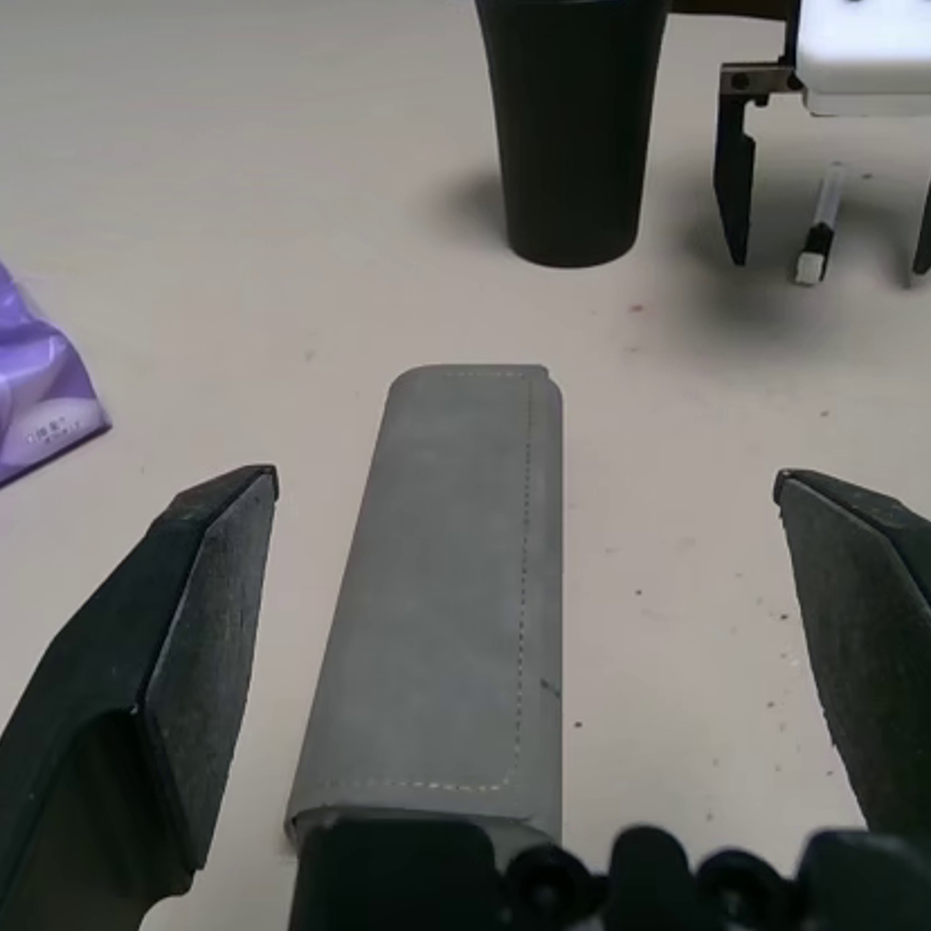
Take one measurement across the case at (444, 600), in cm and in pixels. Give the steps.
Actual size: about 5.6 cm
Edge pixels: (337, 600), (560, 602)
Size in pixels = sqrt((560 - 337)^2 + (602 - 600)^2) = 223 px
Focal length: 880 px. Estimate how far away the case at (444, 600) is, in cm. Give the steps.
Depth = focal length * actual size / size in pixels = 880 * 5.6 / 223 = 22.1 cm
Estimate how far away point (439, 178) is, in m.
0.47
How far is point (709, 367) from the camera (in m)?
0.32
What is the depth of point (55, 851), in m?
0.07
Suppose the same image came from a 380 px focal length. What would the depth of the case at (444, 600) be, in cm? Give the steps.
Depth = focal length * actual size / size in pixels = 380 * 5.6 / 223 = 9.5 cm
